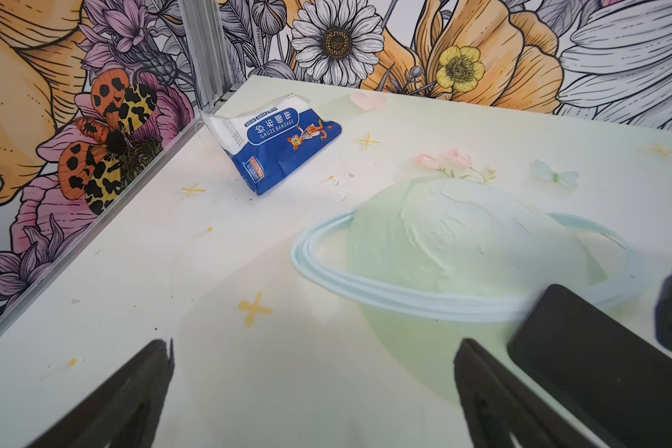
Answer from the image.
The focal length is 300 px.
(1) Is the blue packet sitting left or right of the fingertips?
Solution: left
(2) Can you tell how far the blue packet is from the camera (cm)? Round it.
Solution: 29
